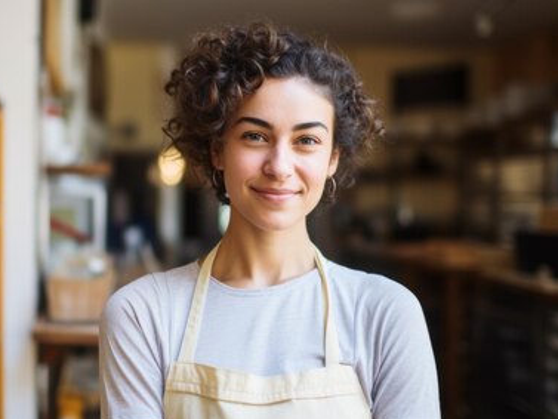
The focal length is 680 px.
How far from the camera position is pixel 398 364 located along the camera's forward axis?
1132 millimetres

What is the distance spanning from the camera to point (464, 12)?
5.58 m

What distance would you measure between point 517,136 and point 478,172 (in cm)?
68

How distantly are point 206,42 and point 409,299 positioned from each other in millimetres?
581

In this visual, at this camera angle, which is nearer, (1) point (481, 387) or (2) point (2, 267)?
(2) point (2, 267)

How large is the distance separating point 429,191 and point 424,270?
2.62 meters

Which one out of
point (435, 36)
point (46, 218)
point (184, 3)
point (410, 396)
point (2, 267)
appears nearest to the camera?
point (410, 396)

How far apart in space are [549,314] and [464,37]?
4000 mm

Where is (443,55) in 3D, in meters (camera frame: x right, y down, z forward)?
(1.73, -1.63, 7.29)

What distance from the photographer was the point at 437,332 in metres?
4.68

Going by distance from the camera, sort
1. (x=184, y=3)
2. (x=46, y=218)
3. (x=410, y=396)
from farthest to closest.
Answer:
(x=184, y=3) → (x=46, y=218) → (x=410, y=396)

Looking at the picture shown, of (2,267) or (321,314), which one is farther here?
(2,267)

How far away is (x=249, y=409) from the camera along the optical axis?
43.4 inches

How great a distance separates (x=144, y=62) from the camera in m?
6.82

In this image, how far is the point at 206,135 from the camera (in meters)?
1.22

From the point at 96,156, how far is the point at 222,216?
164cm

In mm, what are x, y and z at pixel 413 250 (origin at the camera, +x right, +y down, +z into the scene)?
(1037, 321, 5328)

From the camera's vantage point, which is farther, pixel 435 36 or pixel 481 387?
pixel 435 36

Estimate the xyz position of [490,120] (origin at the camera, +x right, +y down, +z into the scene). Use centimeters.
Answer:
(190, -80, 625)

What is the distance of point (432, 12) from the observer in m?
5.61

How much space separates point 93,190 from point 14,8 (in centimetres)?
97

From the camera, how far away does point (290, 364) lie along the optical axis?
44.7 inches

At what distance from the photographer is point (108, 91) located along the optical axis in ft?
21.9
